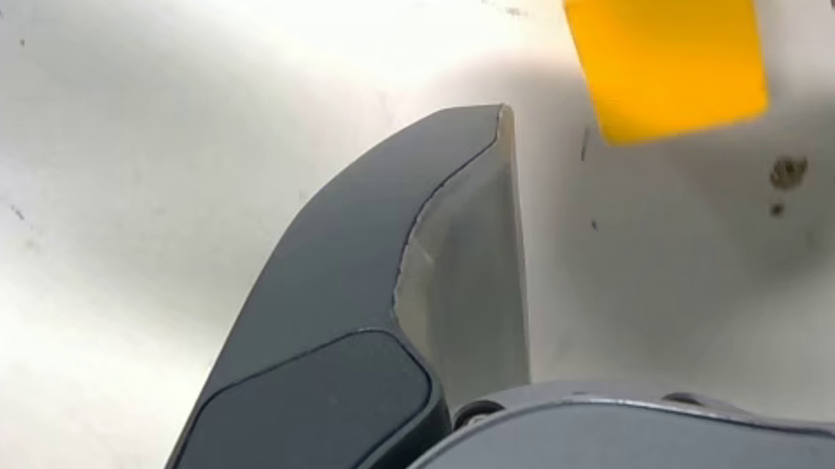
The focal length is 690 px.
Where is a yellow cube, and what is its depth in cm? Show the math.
Location: (659, 9)
Opposite edges: (578, 53), (751, 9)
Size in the image = sqrt((751 - 578)^2 + (53 - 9)^2) = 179 px
Real size ≈ 3.8 cm
Distance = focal length * real size / size in the image = 690 * 3.8 / 179 = 14.6 cm
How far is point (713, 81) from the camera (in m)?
0.16
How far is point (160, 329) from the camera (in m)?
0.30
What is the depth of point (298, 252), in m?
0.09
